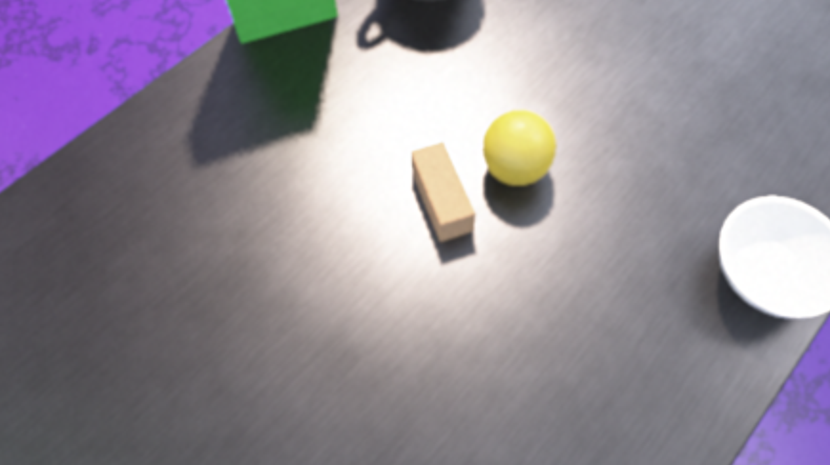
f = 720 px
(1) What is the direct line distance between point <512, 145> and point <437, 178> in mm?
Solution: 60
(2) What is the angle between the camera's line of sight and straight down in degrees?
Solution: 27
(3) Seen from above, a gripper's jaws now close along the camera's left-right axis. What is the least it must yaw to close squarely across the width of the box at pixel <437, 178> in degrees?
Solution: 17
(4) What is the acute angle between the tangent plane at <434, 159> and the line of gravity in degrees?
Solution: 90
